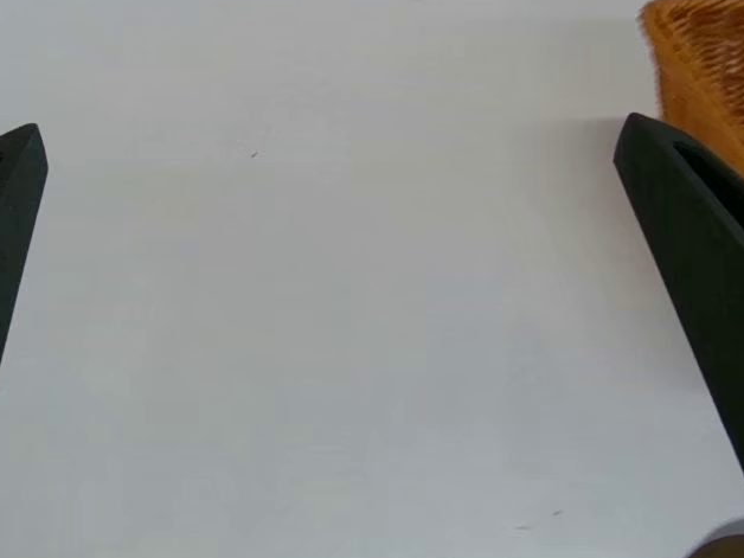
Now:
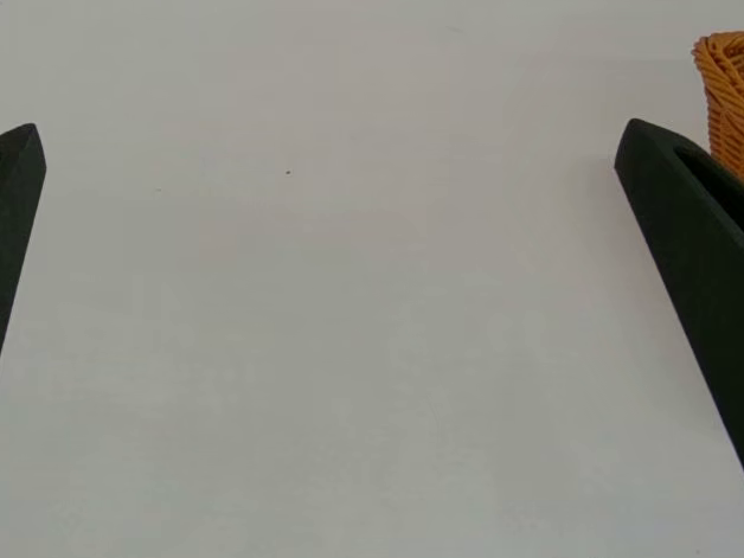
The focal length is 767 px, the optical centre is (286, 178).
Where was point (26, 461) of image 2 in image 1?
[18, 453]
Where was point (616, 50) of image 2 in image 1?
[571, 11]
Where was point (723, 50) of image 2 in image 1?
[667, 14]
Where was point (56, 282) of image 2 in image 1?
[35, 278]
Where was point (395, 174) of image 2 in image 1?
[359, 150]
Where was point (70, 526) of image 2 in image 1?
[64, 512]
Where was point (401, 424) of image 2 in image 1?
[372, 395]
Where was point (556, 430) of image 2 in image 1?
[517, 390]
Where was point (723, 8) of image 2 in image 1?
out of view
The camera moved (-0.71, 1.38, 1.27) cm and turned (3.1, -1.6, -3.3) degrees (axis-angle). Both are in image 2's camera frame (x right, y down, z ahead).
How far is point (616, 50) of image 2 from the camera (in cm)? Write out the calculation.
Match in image 1: (571, 11)
Lens distortion: small
Corrected for the turn = (571, 11) rotated by (-3.1, 1.6, 3.3) degrees = (601, 70)
Shift in y = 70 - 50 = 20 px
Pixels from centre = 70 - 178 = -108 px
Depth = (focal length * move down - pixels from centre * move ahead) / shift = (767 * 1.38 - (-108) * 1.27) / 20 = (1058.46 - (-137.16)) / 20 = 1195.62 / 20 = 59.8 cm
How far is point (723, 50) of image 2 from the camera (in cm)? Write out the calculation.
Match in image 1: (667, 14)
Lens distortion: small
Corrected for the turn = (667, 14) rotated by (-3.1, 1.6, 3.3) degrees = (698, 78)
Shift in y = 78 - 50 = 28 px
Pixels from centre = 78 - 178 = -100 px
Depth = (focal length * move down - pixels from centre * move ahead) / shift = (767 * 1.38 - (-100) * 1.27) / 28 = (1058.46 - (-127)) / 28 = 1185.46 / 28 = 42.3 cm
